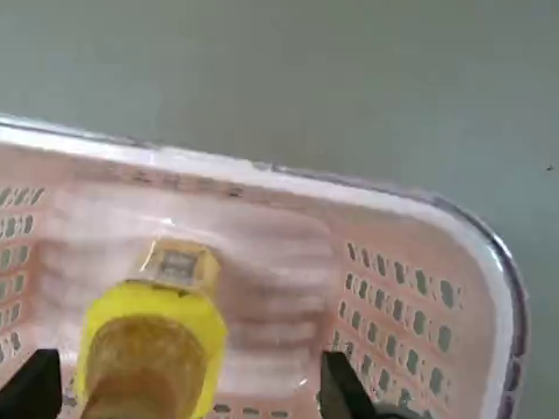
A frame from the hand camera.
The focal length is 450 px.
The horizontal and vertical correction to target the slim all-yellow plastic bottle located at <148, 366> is 0.015 meters to the left and 0.002 meters down.
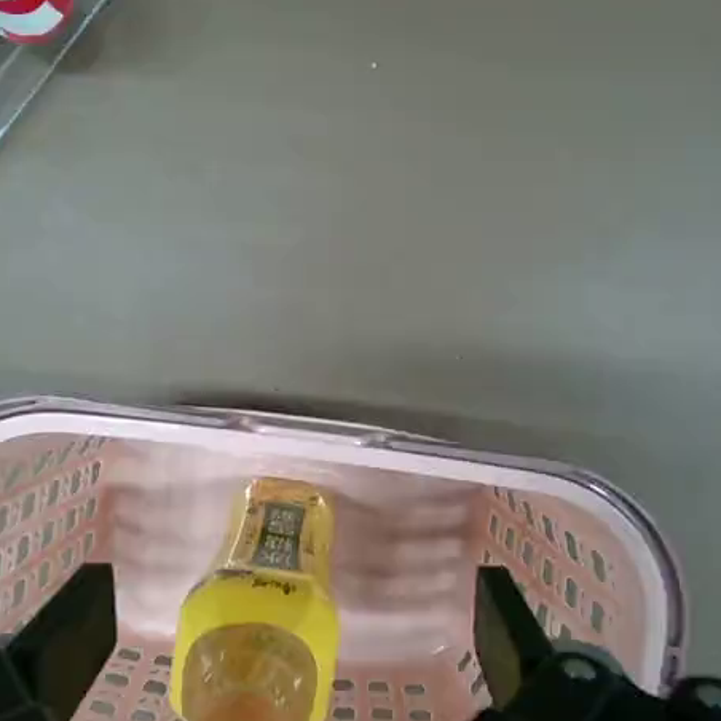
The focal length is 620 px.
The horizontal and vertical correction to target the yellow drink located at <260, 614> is 0.018 meters to the left and 0.043 meters down.
